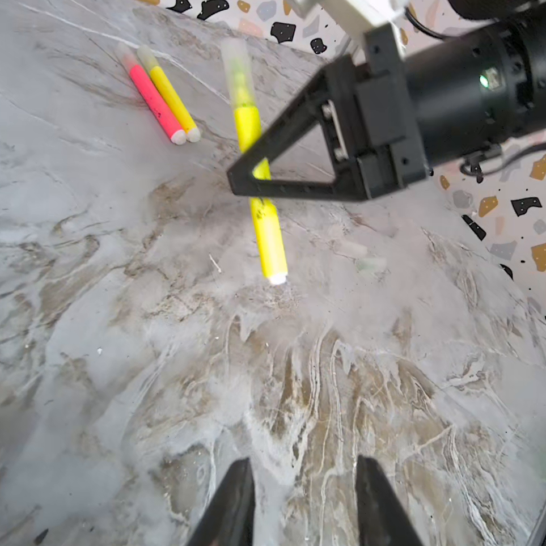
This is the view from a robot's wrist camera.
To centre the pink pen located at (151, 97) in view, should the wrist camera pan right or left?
left

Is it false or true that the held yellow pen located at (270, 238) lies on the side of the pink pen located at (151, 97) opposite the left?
true

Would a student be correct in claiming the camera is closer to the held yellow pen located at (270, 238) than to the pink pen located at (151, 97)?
yes

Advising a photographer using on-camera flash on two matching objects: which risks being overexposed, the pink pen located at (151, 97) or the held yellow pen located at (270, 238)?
the held yellow pen

